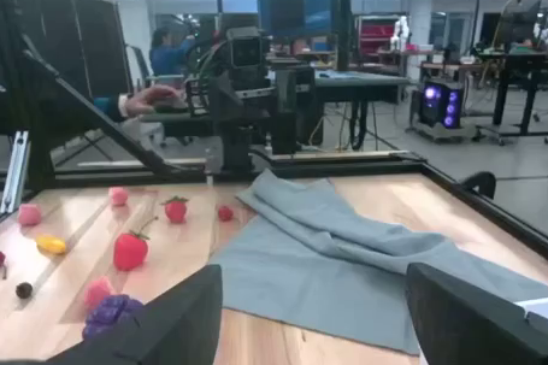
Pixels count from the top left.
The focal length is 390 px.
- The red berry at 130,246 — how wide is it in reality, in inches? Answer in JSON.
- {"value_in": 1.4}
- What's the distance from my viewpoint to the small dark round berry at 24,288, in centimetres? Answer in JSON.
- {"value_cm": 40.3}
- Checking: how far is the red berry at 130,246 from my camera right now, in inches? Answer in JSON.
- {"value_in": 17.7}
